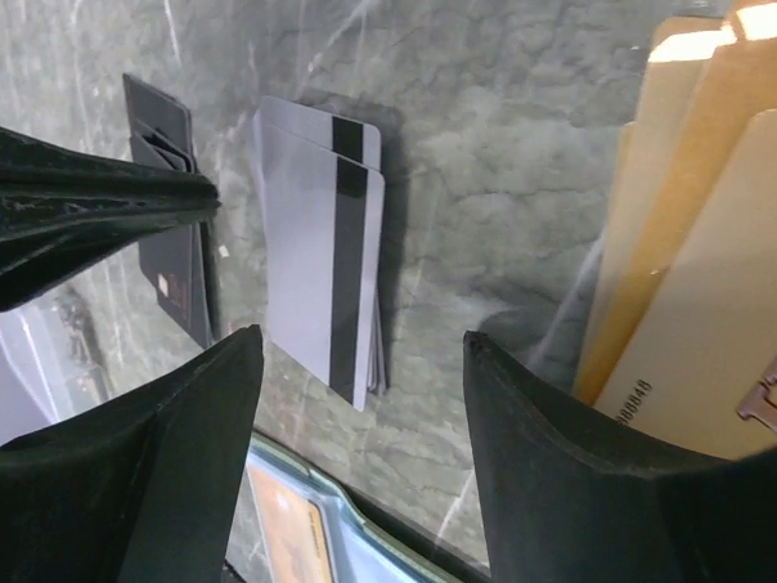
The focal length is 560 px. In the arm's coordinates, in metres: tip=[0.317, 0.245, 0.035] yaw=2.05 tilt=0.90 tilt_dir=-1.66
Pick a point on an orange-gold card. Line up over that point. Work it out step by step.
Orange-gold card: pixel (290, 518)
Spot straight below the gripper: (421, 312)
Gap right in the picture ≈ -0.067 m
Gap up in the picture ≈ -0.132 m
Picture right, in the arm's axes = (cos(yaw), sin(yaw)) = (cos(2.05), sin(2.05)) = (-0.461, 0.887)
Picture up, in the arm's axes = (-sin(yaw), cos(yaw)) = (-0.887, -0.461)
Move = gap right * picture right + gap up * picture up = -0.067 * (-0.461, 0.887) + (-0.132) * (-0.887, -0.461) = (0.148, 0.001) m
New position = tip + move = (0.317, 0.245) + (0.148, 0.001) = (0.465, 0.246) m
Distance to move = sqrt(0.148^2 + 0.001^2) = 0.148 m
Lined up before the move (within 0.02 m)? 0.148 >= 0.02, so no
